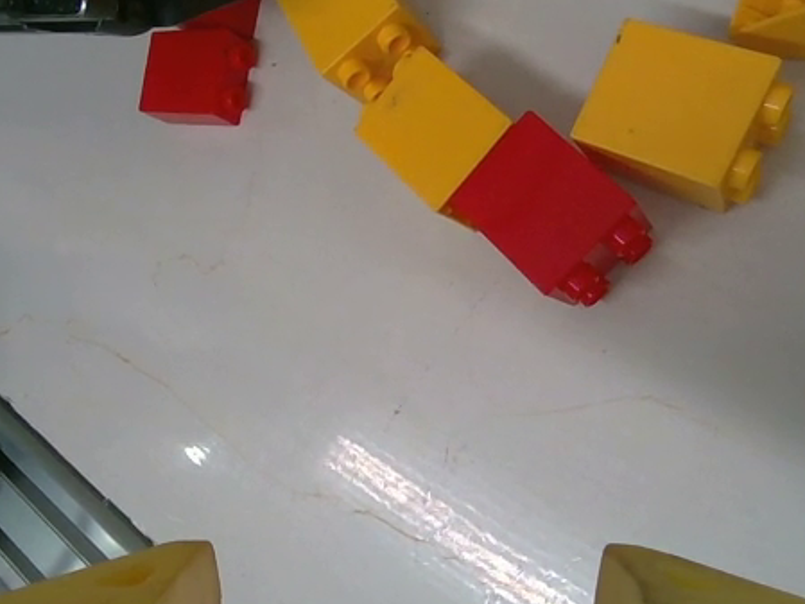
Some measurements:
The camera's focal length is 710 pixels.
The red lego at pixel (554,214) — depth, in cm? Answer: 17.8 cm
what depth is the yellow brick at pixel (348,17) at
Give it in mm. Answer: 210 mm
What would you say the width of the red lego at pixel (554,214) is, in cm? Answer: 3.1 cm
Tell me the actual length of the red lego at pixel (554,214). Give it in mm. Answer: 45 mm
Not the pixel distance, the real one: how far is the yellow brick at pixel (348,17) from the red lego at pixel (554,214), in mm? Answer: 90 mm
